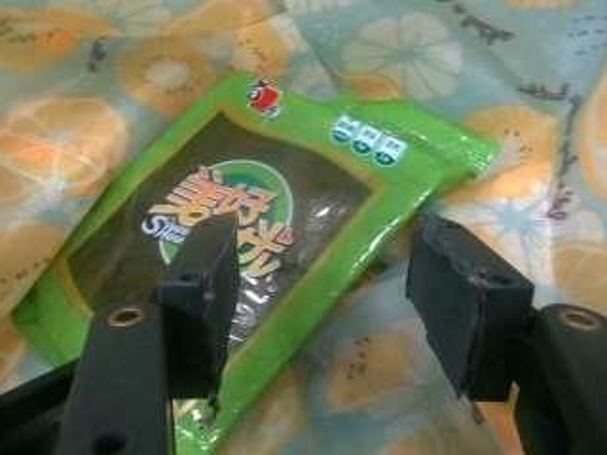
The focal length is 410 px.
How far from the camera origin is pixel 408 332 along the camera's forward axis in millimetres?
119

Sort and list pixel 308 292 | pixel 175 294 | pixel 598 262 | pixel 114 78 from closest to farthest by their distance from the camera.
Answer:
1. pixel 175 294
2. pixel 598 262
3. pixel 308 292
4. pixel 114 78

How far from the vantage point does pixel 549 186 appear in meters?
0.118

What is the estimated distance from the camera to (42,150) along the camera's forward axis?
5.77 inches

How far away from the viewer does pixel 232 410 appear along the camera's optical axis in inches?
4.57

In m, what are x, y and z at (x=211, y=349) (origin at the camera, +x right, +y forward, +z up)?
(-0.016, 0.073, -0.022)

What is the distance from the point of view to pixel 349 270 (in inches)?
5.02

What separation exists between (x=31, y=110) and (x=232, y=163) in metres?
0.079

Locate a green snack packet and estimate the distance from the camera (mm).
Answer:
(253,222), 143 mm

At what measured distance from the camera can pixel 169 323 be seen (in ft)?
0.233

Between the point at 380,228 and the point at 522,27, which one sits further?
the point at 380,228

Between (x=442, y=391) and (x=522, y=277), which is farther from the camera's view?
(x=442, y=391)

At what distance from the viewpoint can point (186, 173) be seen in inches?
6.28

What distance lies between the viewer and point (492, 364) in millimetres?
74

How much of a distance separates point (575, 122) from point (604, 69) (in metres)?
0.014

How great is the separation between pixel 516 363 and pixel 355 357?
5.7 centimetres

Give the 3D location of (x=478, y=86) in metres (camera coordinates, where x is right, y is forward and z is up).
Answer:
(0.055, 0.132, 0.044)

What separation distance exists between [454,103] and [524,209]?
47 millimetres
